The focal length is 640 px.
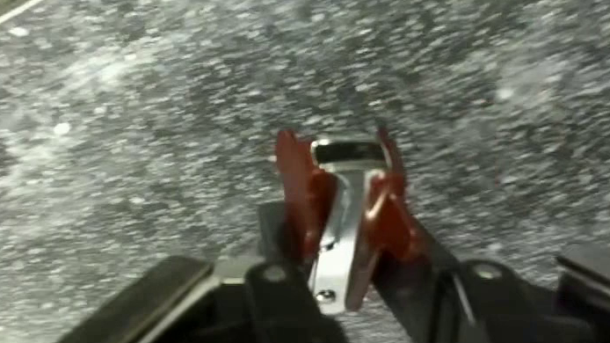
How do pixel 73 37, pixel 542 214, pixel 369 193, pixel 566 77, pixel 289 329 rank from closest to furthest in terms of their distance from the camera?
1. pixel 289 329
2. pixel 369 193
3. pixel 73 37
4. pixel 566 77
5. pixel 542 214

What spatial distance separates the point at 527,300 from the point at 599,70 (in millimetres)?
218

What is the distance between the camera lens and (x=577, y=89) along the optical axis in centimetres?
30.9

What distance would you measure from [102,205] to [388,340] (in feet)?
0.659

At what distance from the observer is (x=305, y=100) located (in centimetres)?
29.8

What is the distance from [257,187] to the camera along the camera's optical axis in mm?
315

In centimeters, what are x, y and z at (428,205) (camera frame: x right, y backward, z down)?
(6.0, -32.9, 1.7)

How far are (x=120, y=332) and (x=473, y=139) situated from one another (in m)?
0.241

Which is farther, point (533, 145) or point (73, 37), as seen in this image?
point (533, 145)

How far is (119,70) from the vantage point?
282 millimetres

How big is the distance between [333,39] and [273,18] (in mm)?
28

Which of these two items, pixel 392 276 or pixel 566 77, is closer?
pixel 392 276

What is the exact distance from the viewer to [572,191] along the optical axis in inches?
13.10

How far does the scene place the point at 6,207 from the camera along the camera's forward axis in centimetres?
30.6

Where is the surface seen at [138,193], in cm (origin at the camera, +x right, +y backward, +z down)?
(-8.2, -31.0, 1.1)

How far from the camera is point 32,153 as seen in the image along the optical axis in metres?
0.295

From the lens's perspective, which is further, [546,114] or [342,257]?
[546,114]

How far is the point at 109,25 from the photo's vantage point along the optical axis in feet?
0.895

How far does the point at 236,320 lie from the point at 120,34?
0.193 meters

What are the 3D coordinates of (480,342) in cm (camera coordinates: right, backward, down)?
(2.7, -10.4, 2.7)

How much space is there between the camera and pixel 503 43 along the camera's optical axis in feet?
0.971

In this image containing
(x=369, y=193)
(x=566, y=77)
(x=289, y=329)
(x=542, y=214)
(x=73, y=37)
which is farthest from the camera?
(x=542, y=214)
